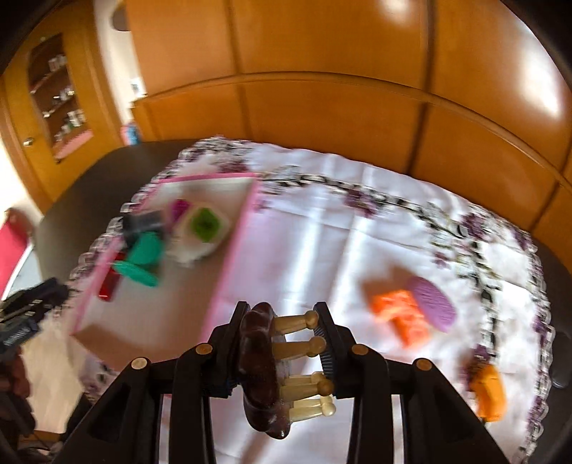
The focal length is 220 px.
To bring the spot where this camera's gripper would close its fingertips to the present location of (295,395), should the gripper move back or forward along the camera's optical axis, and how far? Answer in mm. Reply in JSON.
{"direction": "back", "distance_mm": 56}

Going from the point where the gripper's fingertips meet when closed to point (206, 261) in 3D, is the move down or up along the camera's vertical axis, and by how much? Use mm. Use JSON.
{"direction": "up", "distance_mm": 22}

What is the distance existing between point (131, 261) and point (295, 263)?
0.198 m

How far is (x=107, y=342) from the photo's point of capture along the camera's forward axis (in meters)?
0.191

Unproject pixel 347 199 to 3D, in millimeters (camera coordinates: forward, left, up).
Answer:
(310, -99, 75)

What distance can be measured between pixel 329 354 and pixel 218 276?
0.183m

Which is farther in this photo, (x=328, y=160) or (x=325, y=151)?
(x=325, y=151)

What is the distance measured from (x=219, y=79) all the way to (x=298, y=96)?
0.670ft

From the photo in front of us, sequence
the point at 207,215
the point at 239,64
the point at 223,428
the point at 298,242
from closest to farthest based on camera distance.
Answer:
the point at 223,428 → the point at 207,215 → the point at 298,242 → the point at 239,64

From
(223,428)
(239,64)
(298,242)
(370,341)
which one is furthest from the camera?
(239,64)

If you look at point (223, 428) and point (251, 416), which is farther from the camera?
point (223, 428)

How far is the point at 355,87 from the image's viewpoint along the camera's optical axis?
0.307 m

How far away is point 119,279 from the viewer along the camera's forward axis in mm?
243

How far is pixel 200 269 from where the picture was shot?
0.248m

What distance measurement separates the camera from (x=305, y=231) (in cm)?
27.7

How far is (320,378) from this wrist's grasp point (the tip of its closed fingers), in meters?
0.055

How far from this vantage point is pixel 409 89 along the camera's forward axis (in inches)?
10.19

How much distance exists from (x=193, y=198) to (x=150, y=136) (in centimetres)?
56.5

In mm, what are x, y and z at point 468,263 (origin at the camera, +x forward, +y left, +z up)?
(226, -264, -20)

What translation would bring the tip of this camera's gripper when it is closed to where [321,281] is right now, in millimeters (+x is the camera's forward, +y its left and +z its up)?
(105, -43, 2)

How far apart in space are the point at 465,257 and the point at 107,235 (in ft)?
1.964

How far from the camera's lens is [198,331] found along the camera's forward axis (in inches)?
7.93

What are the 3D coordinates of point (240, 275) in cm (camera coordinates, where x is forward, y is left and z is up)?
(24.4, 4.6, -2.9)

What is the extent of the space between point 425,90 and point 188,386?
46.9 cm

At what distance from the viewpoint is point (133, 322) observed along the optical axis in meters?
0.209

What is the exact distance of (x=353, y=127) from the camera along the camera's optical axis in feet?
1.228

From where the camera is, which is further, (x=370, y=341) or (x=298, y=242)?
(x=298, y=242)
